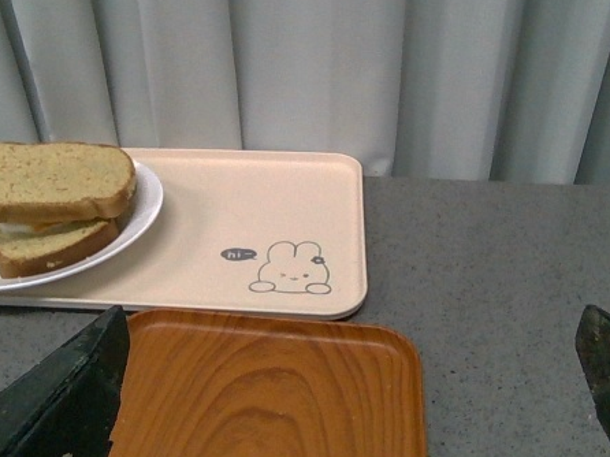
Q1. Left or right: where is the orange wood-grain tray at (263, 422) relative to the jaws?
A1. Left, that's it.

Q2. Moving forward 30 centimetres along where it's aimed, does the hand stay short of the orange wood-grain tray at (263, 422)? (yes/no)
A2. no

